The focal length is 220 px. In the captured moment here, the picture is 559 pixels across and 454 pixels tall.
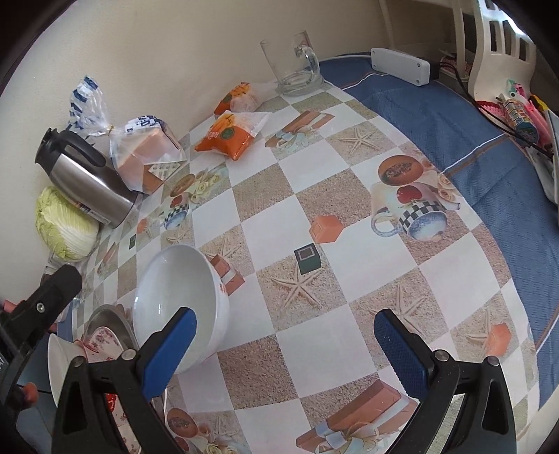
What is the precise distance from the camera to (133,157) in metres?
0.262

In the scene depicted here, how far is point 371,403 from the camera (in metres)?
0.123

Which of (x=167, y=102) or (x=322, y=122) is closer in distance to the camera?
(x=322, y=122)

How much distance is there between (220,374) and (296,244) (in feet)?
0.487

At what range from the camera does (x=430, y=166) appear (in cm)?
17.8

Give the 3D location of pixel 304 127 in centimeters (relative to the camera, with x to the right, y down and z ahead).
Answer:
(2.8, -16.3, 26.2)

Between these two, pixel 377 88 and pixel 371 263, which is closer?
pixel 371 263

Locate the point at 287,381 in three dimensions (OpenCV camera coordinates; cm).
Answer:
(0.3, 11.3, 15.4)

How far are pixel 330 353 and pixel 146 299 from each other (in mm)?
184

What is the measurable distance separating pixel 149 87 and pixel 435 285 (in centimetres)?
55.9

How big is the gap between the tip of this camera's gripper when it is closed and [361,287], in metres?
0.071

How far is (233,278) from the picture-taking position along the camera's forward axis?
8.28 inches

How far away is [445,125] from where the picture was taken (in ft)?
0.609

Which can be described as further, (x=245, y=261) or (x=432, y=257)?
(x=245, y=261)

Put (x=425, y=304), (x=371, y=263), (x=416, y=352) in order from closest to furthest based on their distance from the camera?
(x=416, y=352) → (x=425, y=304) → (x=371, y=263)

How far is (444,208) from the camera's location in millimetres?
158

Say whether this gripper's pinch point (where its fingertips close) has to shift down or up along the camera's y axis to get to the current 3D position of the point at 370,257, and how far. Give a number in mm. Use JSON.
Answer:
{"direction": "up", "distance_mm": 27}

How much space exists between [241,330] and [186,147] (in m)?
0.362

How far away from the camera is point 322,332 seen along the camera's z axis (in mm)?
161

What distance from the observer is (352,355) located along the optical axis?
5.73 inches

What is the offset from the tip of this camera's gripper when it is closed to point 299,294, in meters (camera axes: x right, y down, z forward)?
(0.013, 0.005, 0.052)

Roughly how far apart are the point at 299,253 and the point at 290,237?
1.9 centimetres

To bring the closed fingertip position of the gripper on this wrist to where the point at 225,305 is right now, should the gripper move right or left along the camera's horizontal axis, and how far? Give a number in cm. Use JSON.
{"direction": "left", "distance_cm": 4.4}

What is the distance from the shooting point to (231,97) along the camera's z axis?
0.312 meters

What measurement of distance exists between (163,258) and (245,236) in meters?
0.089

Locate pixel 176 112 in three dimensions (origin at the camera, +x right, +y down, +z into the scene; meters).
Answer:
(-0.235, -0.294, 0.362)

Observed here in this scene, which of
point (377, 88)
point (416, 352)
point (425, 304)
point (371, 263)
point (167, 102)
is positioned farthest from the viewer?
point (167, 102)
